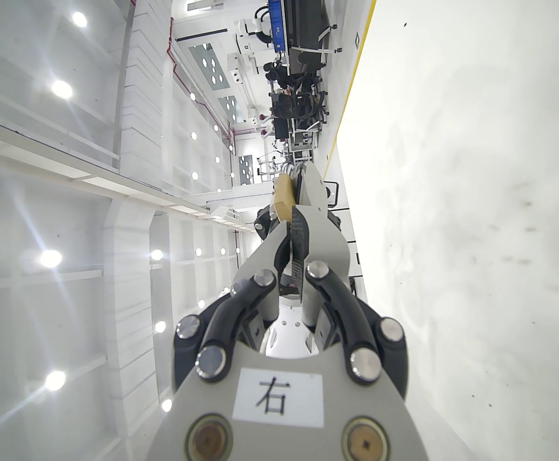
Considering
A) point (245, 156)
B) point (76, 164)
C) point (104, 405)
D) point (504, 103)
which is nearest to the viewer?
point (504, 103)

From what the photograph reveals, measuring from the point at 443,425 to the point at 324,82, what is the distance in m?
4.889

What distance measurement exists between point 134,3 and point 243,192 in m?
4.349

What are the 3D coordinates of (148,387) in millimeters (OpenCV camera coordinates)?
(-2298, 2862, 3246)

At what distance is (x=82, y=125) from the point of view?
279.5cm

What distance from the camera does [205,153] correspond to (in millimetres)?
5747

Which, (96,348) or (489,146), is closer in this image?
(489,146)

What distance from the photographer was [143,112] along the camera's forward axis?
3.650 m

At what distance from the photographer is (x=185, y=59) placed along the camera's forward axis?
5083mm

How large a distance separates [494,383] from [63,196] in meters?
3.922

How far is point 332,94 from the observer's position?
12.018 ft

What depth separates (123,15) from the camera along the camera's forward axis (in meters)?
3.383

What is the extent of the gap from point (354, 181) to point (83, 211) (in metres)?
3.742

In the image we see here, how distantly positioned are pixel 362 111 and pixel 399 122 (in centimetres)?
14.8

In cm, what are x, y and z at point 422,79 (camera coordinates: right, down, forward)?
(15.3, -15.3, 22.0)

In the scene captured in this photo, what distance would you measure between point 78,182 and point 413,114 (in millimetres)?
3706

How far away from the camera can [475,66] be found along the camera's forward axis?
15.3 cm

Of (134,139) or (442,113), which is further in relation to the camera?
(134,139)

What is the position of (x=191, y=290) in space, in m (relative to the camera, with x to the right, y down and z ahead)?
(-2.157, 1.695, 4.819)

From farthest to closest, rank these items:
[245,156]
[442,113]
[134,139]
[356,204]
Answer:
[245,156], [134,139], [356,204], [442,113]

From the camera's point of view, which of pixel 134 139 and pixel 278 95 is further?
pixel 278 95

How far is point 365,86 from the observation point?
37.3 centimetres

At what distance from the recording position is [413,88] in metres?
0.238
